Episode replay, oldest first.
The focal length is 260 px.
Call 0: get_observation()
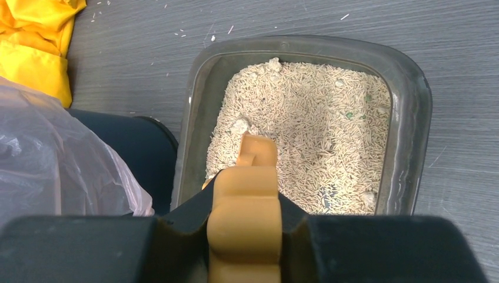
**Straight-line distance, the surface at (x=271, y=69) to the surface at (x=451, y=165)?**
approximately 0.229 metres

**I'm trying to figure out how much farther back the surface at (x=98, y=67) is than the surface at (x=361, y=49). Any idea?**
approximately 0.329 metres

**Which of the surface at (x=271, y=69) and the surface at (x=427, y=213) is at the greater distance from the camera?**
the surface at (x=271, y=69)

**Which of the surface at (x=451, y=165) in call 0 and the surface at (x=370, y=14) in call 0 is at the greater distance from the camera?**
the surface at (x=370, y=14) in call 0

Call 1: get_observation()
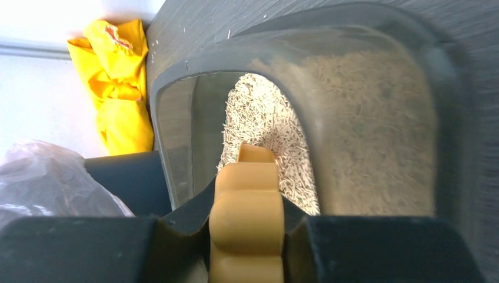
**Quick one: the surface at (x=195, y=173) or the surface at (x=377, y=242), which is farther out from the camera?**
the surface at (x=195, y=173)

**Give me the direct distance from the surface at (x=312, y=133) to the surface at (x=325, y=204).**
approximately 0.026 metres

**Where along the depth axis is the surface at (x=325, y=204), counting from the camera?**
approximately 0.090 metres

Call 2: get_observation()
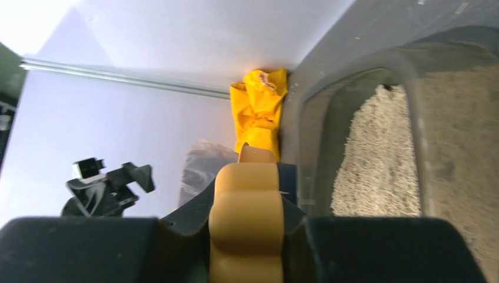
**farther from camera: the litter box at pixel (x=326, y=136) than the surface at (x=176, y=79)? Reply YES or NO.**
NO

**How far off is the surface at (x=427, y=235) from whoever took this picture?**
approximately 0.036 metres

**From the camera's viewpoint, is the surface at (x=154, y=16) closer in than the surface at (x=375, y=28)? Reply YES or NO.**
NO

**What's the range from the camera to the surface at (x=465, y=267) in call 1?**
approximately 0.033 metres

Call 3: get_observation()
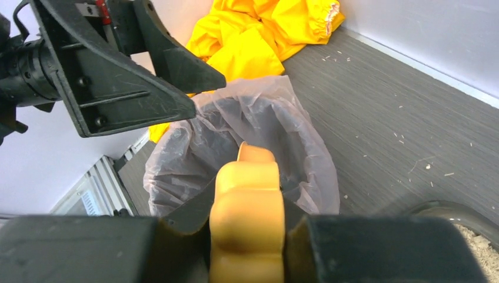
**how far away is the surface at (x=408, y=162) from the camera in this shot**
approximately 0.471 metres

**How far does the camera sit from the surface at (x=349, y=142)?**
approximately 0.527 metres

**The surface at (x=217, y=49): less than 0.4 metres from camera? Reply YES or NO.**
NO

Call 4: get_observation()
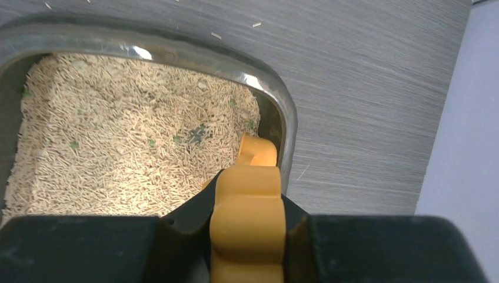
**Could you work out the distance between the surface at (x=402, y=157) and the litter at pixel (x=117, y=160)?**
approximately 0.404 metres

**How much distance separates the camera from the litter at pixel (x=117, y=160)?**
approximately 0.252 metres

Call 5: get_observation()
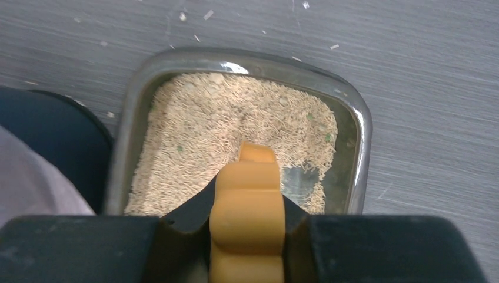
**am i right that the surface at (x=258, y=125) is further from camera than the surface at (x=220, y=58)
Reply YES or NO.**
YES

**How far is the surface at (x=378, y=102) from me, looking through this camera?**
approximately 0.324 metres

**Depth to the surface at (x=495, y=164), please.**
approximately 0.327 metres

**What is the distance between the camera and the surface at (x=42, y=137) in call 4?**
approximately 0.231 metres

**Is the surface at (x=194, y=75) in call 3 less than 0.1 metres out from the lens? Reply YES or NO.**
NO

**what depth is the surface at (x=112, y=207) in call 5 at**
approximately 0.238 metres

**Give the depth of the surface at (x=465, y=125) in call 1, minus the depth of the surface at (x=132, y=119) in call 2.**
-0.897 metres

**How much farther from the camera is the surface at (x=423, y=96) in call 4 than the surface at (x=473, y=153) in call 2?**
0.196 metres

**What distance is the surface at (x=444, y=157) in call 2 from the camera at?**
approximately 0.224 metres

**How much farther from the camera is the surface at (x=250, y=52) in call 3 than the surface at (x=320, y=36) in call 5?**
0.282 metres

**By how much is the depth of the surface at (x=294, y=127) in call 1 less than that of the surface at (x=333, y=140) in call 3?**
0.326 metres

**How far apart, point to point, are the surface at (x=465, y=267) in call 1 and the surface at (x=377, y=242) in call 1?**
approximately 0.011 metres

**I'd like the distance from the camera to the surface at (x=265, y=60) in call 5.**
approximately 0.211 metres

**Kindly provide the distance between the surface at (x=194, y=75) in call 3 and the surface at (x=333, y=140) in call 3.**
approximately 0.370 metres

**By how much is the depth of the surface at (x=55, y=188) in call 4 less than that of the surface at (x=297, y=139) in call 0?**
0.077 metres

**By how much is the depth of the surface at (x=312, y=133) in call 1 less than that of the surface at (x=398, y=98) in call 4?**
0.296 metres

